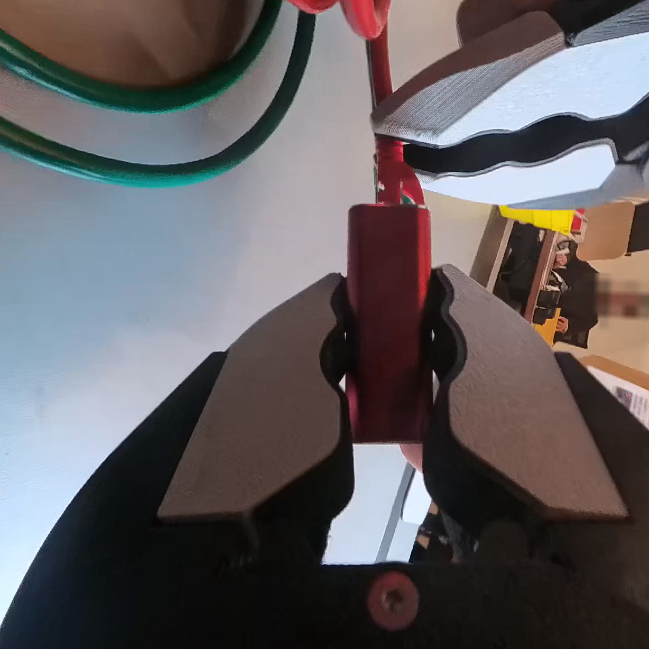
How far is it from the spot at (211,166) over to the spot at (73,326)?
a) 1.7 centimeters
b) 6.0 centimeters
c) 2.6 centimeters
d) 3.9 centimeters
b) 6.0 centimeters
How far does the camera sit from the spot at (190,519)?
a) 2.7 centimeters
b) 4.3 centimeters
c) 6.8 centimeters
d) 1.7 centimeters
c) 6.8 centimeters
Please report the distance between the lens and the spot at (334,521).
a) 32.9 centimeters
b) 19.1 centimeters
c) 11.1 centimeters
a) 32.9 centimeters
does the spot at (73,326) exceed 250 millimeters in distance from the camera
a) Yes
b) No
b) No
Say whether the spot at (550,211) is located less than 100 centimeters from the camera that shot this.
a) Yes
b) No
a) Yes
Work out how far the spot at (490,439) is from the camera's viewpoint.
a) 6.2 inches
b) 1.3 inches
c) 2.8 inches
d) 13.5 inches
c) 2.8 inches
